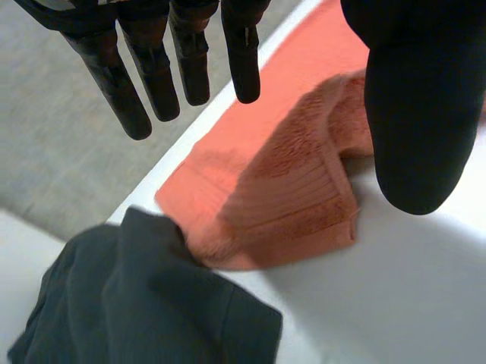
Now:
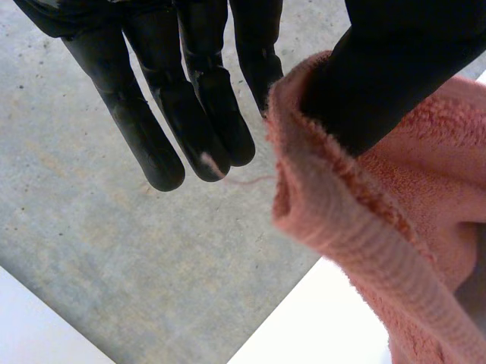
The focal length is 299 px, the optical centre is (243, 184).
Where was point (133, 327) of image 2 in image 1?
[5, 167]
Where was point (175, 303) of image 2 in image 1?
[55, 140]
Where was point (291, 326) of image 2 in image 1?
[181, 152]
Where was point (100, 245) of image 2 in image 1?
out of view
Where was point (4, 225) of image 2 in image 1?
out of view
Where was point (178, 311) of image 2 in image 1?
[59, 148]
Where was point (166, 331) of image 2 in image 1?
[49, 170]
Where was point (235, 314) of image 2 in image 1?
[127, 152]
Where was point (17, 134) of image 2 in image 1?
out of view
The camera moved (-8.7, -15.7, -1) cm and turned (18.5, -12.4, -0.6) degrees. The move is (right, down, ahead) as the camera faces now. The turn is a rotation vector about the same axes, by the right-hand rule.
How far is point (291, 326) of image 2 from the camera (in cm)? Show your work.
In image 1: (181, 152)
Lens distortion: small
Corrected for the turn = (181, 152) rotated by (-18.5, 12.4, 0.6) degrees = (246, 249)
Shift in y = 249 - 326 = -77 px
Pixels from centre = 249 - 184 = 65 px
Depth = (focal length * move down - pixels from centre * move ahead) / shift = (299 * (-15.7) - 65 * (-1)) / (-77) = (-4694.3 - (-65)) / (-77) = -4629.3 / (-77) = 60.1 cm
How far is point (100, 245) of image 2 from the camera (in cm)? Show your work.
In image 1: out of view, so can't triangulate
Depth by eye: about 64.7 cm
